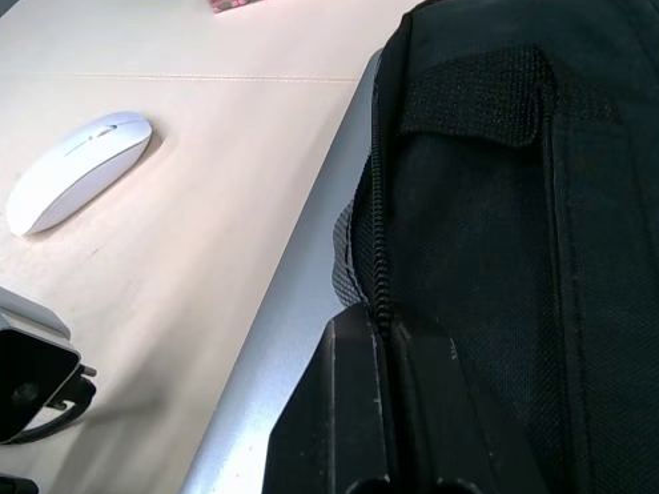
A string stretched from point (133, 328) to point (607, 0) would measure 9.4 inches.
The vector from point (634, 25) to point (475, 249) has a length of 4.4 inches.
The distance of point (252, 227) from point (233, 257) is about 0.8 inches.
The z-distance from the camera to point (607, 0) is 7.2 inches.
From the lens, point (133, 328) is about 9.8 inches away.
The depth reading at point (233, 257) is 10.0 inches.
